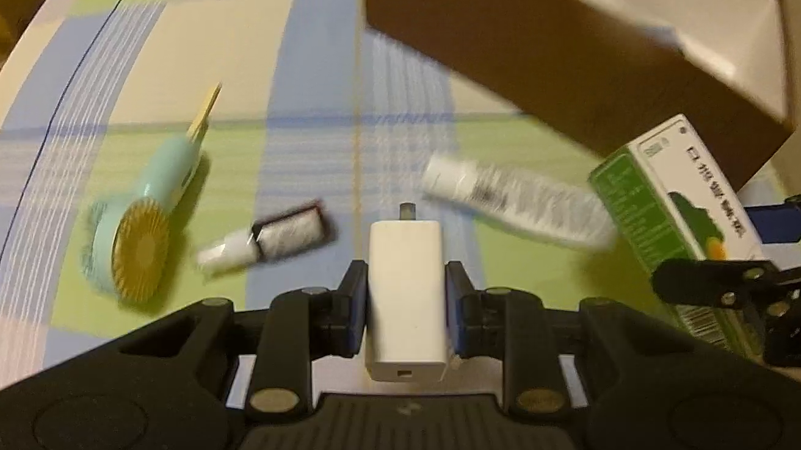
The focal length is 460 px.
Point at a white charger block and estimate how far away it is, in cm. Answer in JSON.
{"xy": [406, 292], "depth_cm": 13.6}
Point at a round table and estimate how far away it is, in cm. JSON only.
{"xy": [238, 17], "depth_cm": 40.6}
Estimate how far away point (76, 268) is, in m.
0.249
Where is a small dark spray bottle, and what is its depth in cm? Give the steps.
Position in the image: (275, 240)
Opposite edges: (257, 221), (271, 262)
Span in pixels = √((271 − 257)² + (262 − 221)²) = 43 px
Physical span ≈ 2.6 cm
Distance = focal length × physical span ÷ span in pixels = 460 × 2.6 ÷ 43 = 27.8 cm
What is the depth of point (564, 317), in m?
0.094
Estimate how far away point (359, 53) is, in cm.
38.3
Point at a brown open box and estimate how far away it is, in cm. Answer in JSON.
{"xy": [543, 42], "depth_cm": 29.4}
